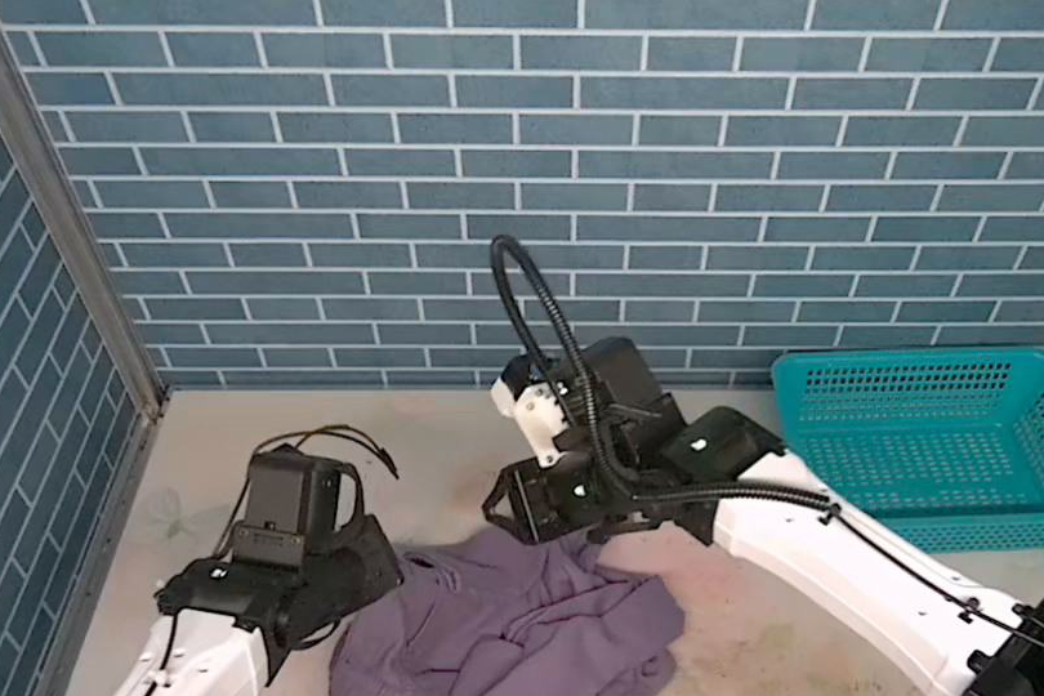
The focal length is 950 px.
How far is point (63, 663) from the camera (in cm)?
103.5
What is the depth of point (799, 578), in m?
0.570
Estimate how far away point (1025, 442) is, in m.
1.161
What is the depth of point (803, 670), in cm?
97.7
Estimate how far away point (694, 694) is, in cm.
96.2
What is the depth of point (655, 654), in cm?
95.2
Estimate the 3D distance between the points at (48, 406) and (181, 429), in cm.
19.1
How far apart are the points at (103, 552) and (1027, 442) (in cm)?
112.5
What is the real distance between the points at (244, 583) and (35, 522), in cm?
54.9
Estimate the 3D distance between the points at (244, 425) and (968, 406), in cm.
91.4
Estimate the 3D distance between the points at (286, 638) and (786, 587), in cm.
31.9
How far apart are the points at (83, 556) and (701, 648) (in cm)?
73.1
